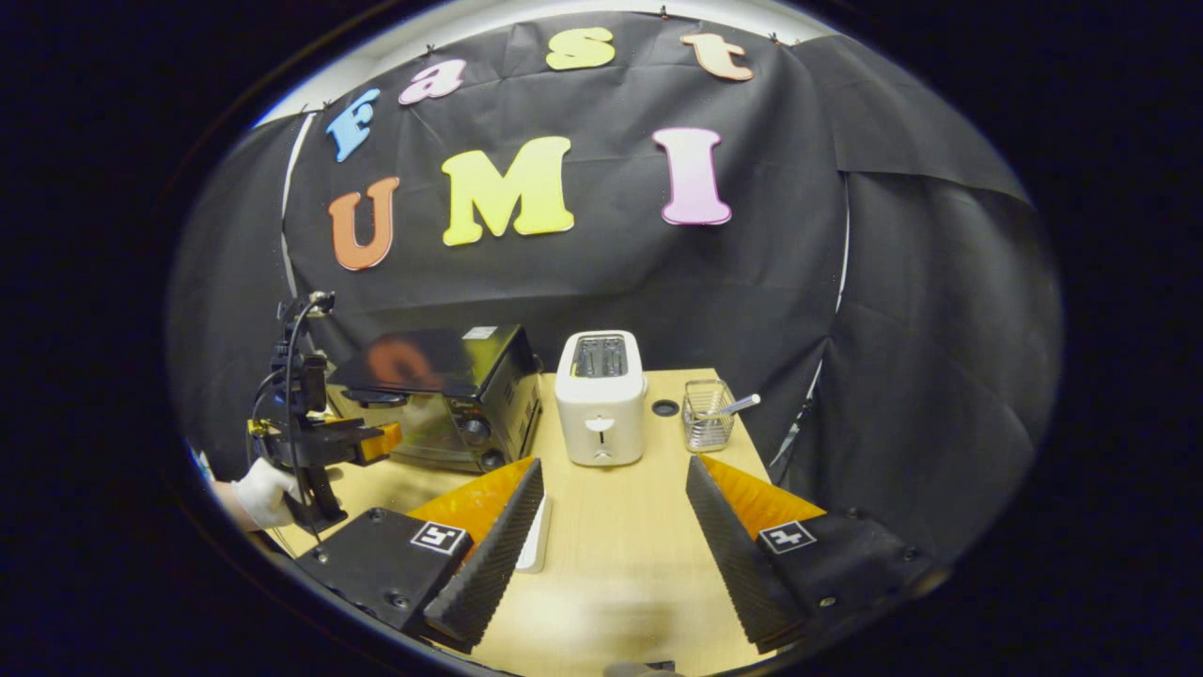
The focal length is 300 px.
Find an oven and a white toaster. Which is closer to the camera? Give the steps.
Oven: at (442, 395), depth ≈ 31.8 cm
White toaster: at (601, 400), depth ≈ 36.6 cm
Compare the depths: 31.8 < 36.6
Closer to the camera: oven
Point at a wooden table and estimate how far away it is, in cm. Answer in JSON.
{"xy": [620, 545], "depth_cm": 29.1}
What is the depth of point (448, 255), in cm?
69.1
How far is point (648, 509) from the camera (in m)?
0.342
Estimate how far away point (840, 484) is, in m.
0.572
